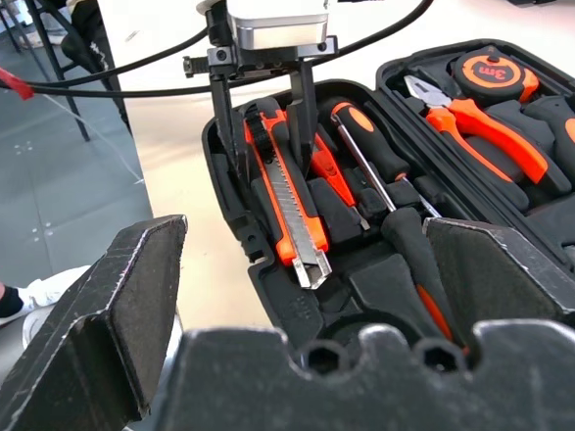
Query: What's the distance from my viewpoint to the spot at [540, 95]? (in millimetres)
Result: 316 mm
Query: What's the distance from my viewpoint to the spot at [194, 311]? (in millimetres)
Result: 227 mm
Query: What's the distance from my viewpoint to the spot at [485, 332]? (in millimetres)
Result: 53 mm
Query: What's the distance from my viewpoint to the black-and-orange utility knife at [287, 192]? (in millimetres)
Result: 237 mm
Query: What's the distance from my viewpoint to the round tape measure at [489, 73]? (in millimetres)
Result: 315 mm
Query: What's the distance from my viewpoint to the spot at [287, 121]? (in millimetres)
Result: 254 mm
